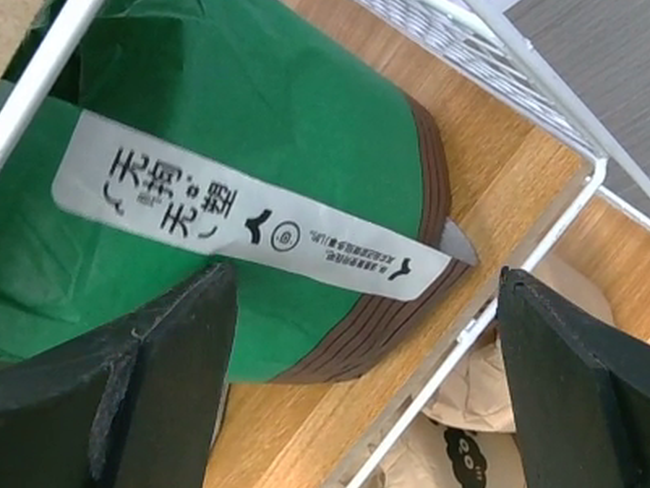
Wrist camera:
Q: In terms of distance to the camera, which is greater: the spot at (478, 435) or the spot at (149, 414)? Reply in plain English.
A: Between the spot at (149, 414) and the spot at (478, 435), the one that lies farther from the camera is the spot at (478, 435).
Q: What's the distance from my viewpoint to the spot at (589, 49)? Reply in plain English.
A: From the lens, the spot at (589, 49) is about 463 millimetres away.
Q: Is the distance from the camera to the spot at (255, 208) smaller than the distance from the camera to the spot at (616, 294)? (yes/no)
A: Yes.
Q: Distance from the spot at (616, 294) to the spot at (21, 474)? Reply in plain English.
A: distance from the spot at (21, 474) to the spot at (616, 294) is roughly 403 millimetres
